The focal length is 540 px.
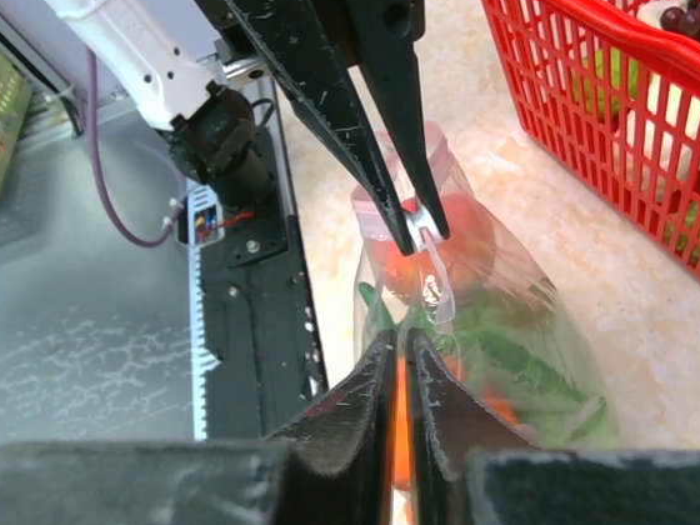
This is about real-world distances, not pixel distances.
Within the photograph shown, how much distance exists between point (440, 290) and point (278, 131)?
555 mm

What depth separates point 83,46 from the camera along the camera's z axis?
0.800 meters

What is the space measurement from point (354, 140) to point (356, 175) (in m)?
0.019

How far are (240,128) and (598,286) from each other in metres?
0.371

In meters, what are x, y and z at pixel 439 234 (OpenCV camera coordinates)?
(0.032, -0.010, 0.190)

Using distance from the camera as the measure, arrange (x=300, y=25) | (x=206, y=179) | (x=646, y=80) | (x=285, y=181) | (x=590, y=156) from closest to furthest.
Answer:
(x=300, y=25), (x=646, y=80), (x=590, y=156), (x=206, y=179), (x=285, y=181)

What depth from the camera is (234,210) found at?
25.09 inches

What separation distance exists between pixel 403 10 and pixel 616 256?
386 millimetres

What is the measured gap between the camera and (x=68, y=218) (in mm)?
751

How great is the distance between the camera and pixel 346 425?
8.4 centimetres

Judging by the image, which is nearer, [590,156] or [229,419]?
[590,156]

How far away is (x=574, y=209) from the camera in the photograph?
498 mm

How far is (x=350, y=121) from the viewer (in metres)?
0.167

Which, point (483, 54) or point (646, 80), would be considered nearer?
point (646, 80)

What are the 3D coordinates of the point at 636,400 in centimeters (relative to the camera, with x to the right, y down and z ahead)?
(22.2, 10.7, 39.3)

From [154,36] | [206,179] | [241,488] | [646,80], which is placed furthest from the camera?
[206,179]

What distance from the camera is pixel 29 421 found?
1.932ft

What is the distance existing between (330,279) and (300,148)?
202 mm

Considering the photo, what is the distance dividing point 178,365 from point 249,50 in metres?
0.421

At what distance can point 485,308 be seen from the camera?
0.211 m

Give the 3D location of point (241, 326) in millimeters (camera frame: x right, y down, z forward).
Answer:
(-106, 64, 556)

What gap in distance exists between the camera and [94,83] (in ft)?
1.671

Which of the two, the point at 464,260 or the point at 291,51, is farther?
the point at 464,260
